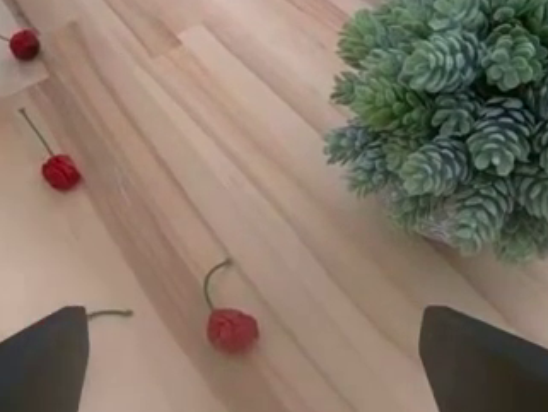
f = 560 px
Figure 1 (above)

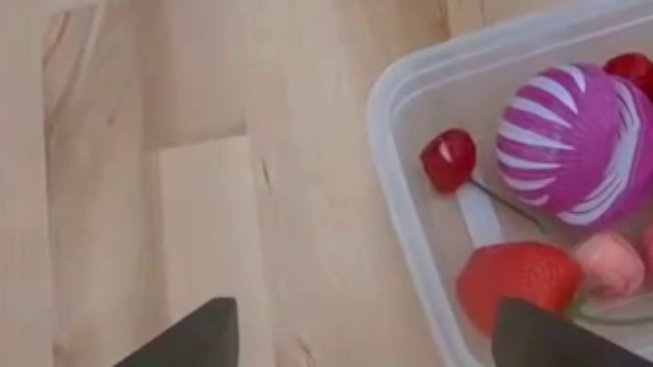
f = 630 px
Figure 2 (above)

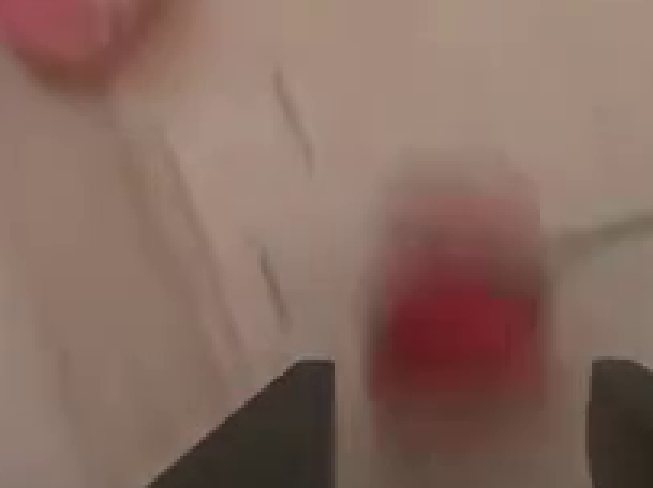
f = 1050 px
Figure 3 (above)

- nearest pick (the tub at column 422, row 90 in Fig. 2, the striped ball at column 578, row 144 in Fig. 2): The striped ball
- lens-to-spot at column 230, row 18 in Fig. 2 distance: 29.0 centimetres
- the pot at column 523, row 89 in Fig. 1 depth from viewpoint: 21.2 centimetres
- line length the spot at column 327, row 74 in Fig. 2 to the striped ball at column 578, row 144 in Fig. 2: 11.1 centimetres
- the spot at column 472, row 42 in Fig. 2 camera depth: 27.7 centimetres
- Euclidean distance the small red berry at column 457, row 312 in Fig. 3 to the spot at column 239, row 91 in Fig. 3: 4.1 centimetres
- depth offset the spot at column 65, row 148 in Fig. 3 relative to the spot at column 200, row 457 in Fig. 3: 5.9 centimetres
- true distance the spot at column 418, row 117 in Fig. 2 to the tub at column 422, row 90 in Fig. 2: 1.3 centimetres
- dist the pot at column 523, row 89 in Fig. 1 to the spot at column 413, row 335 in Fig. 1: 12.8 centimetres
